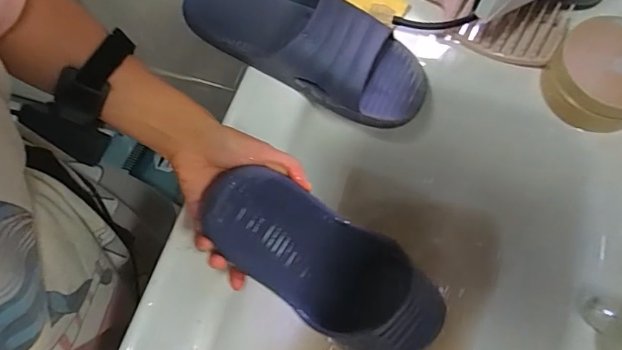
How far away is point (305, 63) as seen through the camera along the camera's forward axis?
442 mm

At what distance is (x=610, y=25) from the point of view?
0.460 m

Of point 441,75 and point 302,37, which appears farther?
point 441,75

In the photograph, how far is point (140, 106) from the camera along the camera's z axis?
0.362m

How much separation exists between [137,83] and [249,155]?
0.107 metres

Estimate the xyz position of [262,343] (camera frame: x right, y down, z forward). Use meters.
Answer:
(-0.052, 0.181, 0.483)

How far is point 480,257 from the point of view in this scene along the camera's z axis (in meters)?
0.541

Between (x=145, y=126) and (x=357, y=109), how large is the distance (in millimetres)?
213

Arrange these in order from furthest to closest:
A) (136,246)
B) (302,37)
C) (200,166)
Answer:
(136,246) > (302,37) > (200,166)

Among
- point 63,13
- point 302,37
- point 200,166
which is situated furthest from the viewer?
point 302,37

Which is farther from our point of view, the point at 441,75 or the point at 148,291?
the point at 441,75

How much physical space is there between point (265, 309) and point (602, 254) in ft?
1.287

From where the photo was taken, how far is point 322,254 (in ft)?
1.305

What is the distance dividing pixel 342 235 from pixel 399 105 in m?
0.160

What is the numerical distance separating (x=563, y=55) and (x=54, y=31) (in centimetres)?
45.8

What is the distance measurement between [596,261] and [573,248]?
0.084 ft

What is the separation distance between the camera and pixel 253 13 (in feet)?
1.638

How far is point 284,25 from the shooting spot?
49.6 cm

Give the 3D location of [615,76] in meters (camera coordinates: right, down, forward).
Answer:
(0.288, -0.093, 0.443)

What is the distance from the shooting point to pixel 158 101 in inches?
14.43

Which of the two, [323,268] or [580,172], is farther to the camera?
[580,172]

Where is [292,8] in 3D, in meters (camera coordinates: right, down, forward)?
(-0.021, -0.186, 0.503)

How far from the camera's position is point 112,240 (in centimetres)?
53.1
